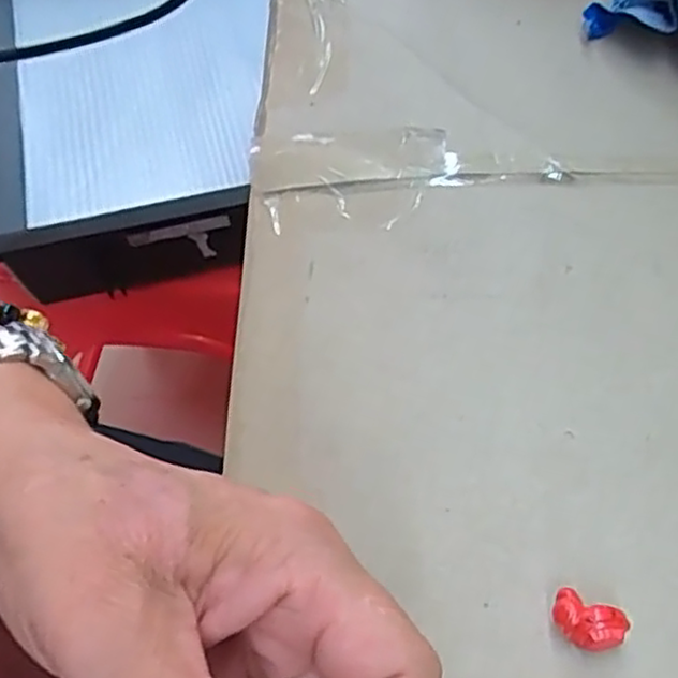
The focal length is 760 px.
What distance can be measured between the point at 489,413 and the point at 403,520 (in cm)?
4.6

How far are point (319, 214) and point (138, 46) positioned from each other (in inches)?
20.06

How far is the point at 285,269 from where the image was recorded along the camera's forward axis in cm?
29.6

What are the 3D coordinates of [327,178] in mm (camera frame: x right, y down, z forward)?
(-4, -66, 316)

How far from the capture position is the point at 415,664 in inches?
6.53

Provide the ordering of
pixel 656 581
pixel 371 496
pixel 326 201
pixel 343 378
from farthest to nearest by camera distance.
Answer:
pixel 326 201 > pixel 343 378 > pixel 371 496 > pixel 656 581

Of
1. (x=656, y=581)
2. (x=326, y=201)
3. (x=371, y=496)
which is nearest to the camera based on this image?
(x=656, y=581)

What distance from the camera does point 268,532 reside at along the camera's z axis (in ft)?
0.570

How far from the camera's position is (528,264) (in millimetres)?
279

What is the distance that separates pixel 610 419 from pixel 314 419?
0.328ft

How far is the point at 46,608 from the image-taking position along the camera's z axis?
162 mm

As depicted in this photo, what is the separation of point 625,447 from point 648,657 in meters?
0.064

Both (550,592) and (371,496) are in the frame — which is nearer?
(550,592)

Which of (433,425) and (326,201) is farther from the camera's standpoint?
(326,201)

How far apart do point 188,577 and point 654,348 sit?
175 mm

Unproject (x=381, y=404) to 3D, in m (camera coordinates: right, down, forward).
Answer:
(0.015, 0.023, 0.258)

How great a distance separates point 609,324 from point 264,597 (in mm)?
159

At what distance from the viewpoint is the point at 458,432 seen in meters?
0.247

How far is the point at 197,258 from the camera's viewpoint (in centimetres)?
59.9

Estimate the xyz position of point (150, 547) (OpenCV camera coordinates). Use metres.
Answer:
(-0.041, 0.046, 0.169)

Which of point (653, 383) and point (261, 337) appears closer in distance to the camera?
point (653, 383)

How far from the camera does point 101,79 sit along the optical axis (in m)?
0.712

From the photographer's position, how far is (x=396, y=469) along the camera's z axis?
246mm
